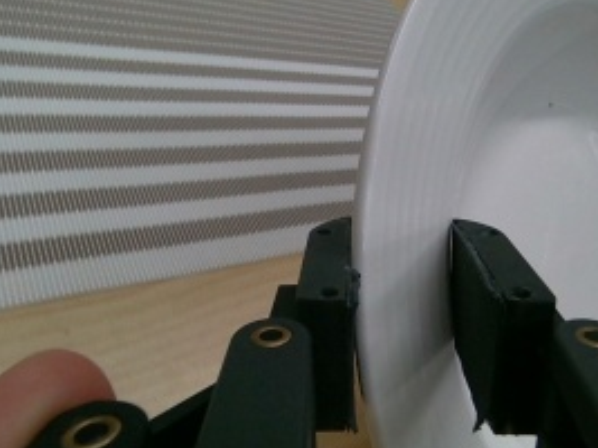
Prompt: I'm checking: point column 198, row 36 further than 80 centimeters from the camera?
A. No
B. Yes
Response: A

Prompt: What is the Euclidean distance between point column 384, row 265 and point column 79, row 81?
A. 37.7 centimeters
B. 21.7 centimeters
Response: B

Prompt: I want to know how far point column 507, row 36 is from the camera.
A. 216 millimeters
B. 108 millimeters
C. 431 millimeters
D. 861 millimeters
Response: B

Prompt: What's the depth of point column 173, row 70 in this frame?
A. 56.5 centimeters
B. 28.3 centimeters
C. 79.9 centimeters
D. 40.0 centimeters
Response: B

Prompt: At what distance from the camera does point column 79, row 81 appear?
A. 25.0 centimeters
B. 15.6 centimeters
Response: A

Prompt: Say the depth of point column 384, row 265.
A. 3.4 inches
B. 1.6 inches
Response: A

